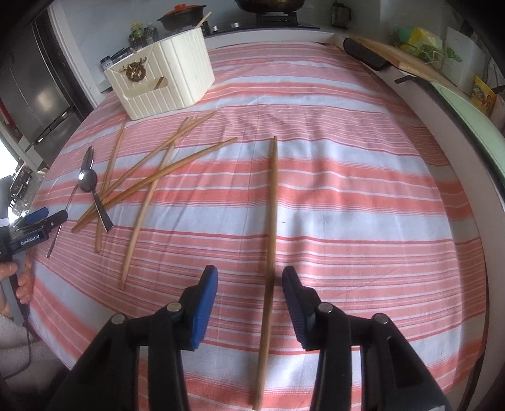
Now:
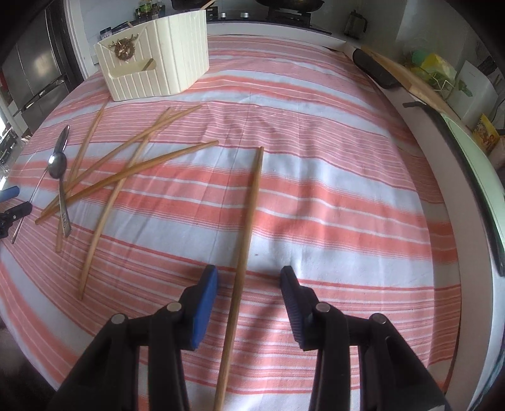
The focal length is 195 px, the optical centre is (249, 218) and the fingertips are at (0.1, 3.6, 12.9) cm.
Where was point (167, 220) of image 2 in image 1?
[202, 206]
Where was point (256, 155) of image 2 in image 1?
[271, 144]
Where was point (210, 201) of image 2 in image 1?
[238, 186]
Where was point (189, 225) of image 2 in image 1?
[222, 207]
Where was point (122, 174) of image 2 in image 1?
[155, 176]
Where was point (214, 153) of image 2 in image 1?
[235, 148]
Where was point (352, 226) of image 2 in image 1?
[364, 191]
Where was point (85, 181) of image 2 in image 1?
[119, 188]
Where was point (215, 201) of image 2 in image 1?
[242, 185]
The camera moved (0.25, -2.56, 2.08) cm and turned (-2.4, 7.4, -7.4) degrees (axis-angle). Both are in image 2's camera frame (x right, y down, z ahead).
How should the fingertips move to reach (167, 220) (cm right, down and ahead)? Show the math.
Match in image 1: (202, 206)
Lens distortion: small
Corrected for the turn = (202, 206) rotated by (2.4, -7.4, 7.4) degrees = (177, 189)
Disparity in y = 189 - 220 = -31 px
Pixels from centre = 189 - 218 = -29 px
Depth = (focal length * move down - pixels from centre * move ahead) / disparity = (195 * (-2.56) - (-29) * 2.08) / (-31) = (-499.2 - (-60.32)) / (-31) = -438.88 / (-31) = 14.2 cm
Right of the camera: about -6.3 cm
Down from the camera: about 0.1 cm
From the fingertips = (right, down, depth) - fingertips = (-6.3, 0.1, 14.2) - (0.1, 3.6, 12.9) = (-6.4, -3.5, 1.3) cm
Is that point where the fingertips would close? no
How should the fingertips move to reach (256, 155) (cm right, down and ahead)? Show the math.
Match in image 1: (271, 144)
Lens distortion: too large to triangulate
Estimated depth: about 17.0 cm
Right of the camera: about 0.6 cm
Down from the camera: about -5.7 cm
From the fingertips = (right, down, depth) - fingertips = (0.6, -5.7, 17.0) - (0.1, 3.6, 12.9) = (0.5, -9.3, 4.1) cm
Is that point where the fingertips would close? no
